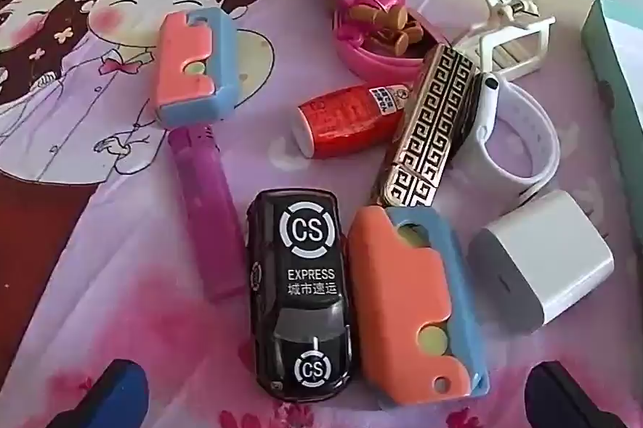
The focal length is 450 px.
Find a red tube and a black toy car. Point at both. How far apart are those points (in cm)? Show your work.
Red tube: at (347, 116), depth ≈ 17.7 cm
Black toy car: at (300, 297), depth ≈ 13.2 cm
Offset across the image ≈ 6.9 cm
Depth offset = 17.7 - 13.2 = 4.5 cm
Straight-line distance = √(offset across the image² + depth offset²) = √(6.9² + 4.5²) = 8.2 cm
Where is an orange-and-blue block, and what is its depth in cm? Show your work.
Location: (415, 305)
Edge pixels: (355, 312), (472, 293)
Span in the image = √((472 - 355)² + (312 - 293)²) = 119 px
Actual span ≈ 4.1 cm
Distance = focal length · actual span / span in the image = 450 · 4.1 / 119 = 15.5 cm
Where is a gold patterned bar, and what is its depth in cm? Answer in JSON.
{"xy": [426, 125], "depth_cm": 16.9}
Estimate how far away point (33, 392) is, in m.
0.14
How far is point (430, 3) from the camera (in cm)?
23.8
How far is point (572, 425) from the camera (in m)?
0.08
